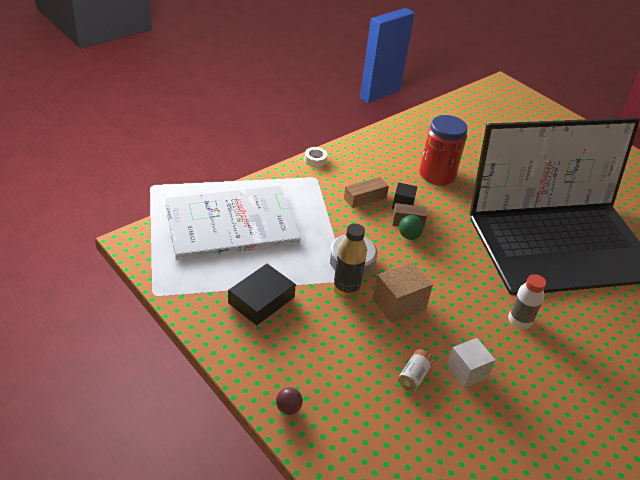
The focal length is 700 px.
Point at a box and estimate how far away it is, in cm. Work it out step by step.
Position in the image: (261, 294)
Opposite edges: (238, 310), (284, 276)
Size in the image = √((284 − 238)² + (310 − 276)²) = 57 px
True size ≈ 9.7 cm
Distance = focal length × true size ÷ size in the image = 700 × 9.7 ÷ 57 = 119.1 cm
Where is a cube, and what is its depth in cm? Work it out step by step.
Position in the image: (470, 362)
Opposite edges: (457, 345), (483, 379)
Size in the image = √((483 − 457)² + (379 − 345)²) = 43 px
True size ≈ 6.9 cm
Distance = focal length × true size ÷ size in the image = 700 × 6.9 ÷ 43 = 112.3 cm
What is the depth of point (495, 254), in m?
1.311
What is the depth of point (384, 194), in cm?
141.5
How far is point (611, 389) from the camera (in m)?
1.117
